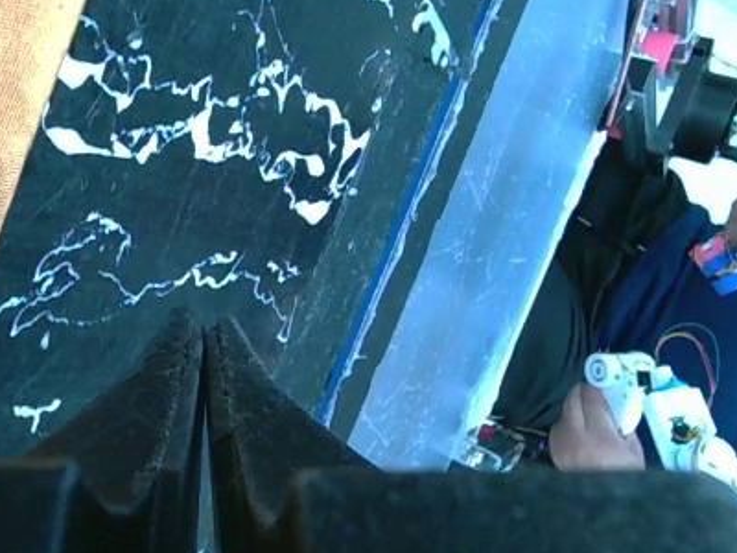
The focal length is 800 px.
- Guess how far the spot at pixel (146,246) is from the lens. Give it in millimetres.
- It's roughly 199 mm from the lens.
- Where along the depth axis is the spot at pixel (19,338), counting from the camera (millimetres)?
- 169 mm from the camera.
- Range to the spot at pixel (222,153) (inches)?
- Looks like 8.4 in.
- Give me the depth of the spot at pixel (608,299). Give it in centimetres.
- 111.2 cm.
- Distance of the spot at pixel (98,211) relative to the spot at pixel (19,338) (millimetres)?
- I get 34 mm.
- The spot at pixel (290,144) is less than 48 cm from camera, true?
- yes
